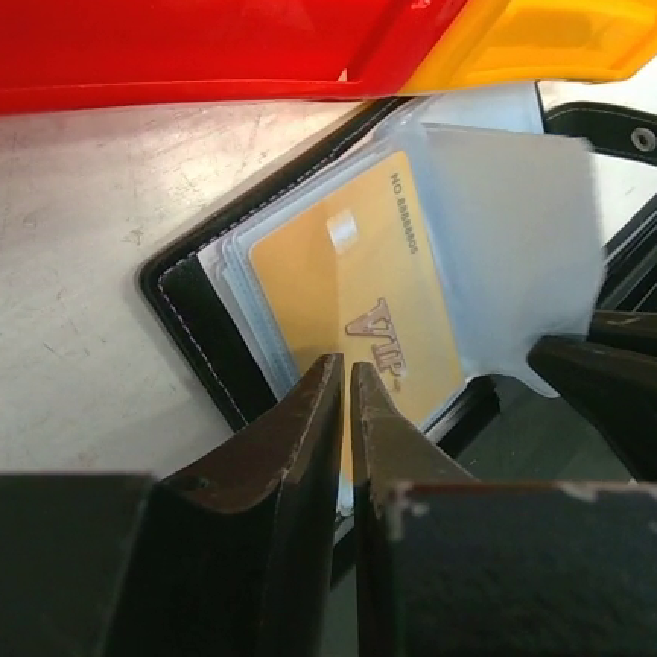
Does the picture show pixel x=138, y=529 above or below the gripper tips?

below

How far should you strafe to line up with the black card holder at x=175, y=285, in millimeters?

37 millimeters to the left

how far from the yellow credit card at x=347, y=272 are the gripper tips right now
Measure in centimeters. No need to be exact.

3 centimeters

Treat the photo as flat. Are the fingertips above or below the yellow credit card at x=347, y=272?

below

